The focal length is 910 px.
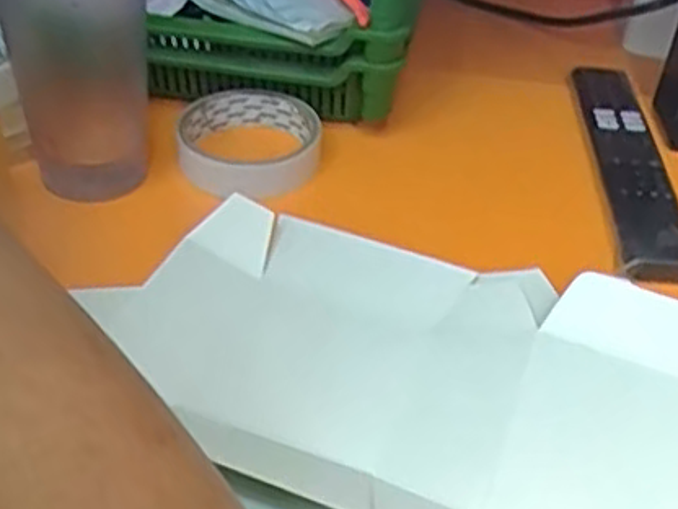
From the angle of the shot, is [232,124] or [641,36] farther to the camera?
[641,36]

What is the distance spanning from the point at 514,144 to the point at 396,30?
0.156 meters

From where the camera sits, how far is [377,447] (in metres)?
0.376

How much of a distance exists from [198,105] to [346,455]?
0.860 ft

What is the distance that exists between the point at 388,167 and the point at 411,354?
0.192 m

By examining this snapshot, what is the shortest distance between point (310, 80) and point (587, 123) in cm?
17.9

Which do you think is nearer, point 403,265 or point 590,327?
point 590,327

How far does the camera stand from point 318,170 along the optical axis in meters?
0.536

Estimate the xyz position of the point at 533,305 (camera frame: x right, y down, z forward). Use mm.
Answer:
(92, 24, 433)

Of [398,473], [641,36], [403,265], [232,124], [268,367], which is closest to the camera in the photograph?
[398,473]

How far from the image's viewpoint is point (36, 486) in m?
0.214

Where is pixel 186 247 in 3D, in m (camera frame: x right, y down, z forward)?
(-0.076, -0.004, 0.451)

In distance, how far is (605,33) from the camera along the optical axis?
27.71 inches

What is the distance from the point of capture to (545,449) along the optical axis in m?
0.372

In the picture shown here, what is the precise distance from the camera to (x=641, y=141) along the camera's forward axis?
1.891 ft

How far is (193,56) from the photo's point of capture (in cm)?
56.3

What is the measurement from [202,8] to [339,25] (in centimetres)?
9.4

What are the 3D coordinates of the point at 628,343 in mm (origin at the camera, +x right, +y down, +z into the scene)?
(131, 40, 415)

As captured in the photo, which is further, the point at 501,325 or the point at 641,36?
the point at 641,36

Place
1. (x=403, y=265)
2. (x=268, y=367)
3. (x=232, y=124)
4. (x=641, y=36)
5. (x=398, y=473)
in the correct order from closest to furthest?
(x=398, y=473), (x=268, y=367), (x=403, y=265), (x=232, y=124), (x=641, y=36)

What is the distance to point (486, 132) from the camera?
0.635 metres

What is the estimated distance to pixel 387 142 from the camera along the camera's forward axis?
58.6 cm

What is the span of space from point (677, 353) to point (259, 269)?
0.649 ft
